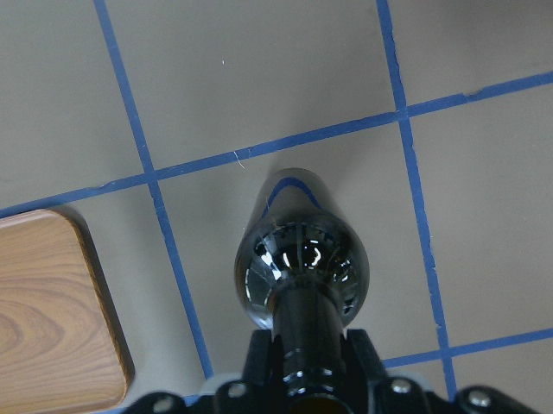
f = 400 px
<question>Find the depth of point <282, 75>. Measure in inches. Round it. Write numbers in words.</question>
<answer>fourteen inches</answer>
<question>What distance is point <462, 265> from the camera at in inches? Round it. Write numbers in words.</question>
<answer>fifteen inches</answer>
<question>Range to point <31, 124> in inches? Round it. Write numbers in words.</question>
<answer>fifteen inches</answer>
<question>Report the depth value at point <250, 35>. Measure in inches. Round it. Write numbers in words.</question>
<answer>fourteen inches</answer>
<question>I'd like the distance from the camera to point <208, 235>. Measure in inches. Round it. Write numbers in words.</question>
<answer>fifteen inches</answer>
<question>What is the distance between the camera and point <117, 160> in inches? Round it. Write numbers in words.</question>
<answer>fifteen inches</answer>
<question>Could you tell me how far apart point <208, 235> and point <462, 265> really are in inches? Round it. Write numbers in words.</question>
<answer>ten inches</answer>
